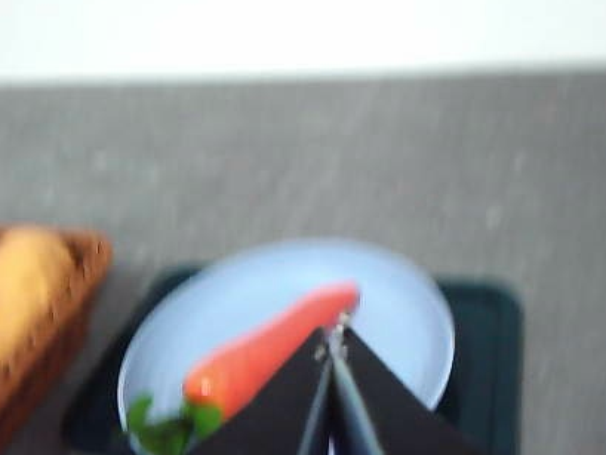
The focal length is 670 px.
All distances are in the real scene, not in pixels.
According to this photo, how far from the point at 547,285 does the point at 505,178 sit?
140 millimetres

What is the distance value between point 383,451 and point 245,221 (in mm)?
496

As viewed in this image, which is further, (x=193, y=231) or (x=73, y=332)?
(x=193, y=231)

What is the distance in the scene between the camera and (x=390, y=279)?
0.447 m

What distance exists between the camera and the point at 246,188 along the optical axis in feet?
2.034

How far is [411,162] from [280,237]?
0.151 metres

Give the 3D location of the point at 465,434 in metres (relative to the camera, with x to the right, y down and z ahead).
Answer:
(0.088, 0.112, 0.361)

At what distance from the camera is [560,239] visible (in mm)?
486

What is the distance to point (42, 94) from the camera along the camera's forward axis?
2.955 ft

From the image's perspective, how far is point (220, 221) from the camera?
58.2 centimetres

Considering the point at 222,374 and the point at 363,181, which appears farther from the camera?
the point at 363,181

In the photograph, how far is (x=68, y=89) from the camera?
0.896m

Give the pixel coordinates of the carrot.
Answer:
(268, 359)

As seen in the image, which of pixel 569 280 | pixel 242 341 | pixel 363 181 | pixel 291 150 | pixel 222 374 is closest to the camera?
pixel 222 374

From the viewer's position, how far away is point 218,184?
63.6cm

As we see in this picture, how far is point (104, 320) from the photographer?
499 millimetres

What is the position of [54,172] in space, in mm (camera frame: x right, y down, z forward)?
(-259, -57, 710)

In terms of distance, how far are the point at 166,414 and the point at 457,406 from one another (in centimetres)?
16.5

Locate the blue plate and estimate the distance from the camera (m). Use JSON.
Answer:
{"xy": [424, 309], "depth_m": 0.418}
